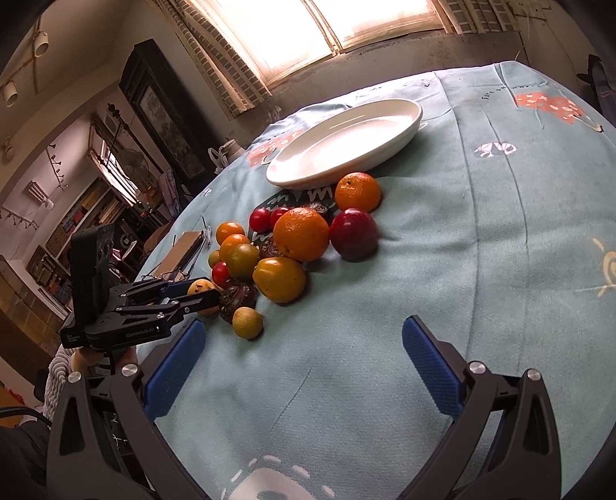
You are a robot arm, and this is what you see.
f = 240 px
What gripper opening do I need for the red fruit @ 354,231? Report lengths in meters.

0.037 m

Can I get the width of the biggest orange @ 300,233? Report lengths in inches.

1.8 in

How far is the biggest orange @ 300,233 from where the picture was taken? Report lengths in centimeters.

18.0 cm

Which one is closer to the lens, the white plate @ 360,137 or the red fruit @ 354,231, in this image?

the red fruit

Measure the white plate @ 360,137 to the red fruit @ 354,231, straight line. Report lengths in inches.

9.2 in

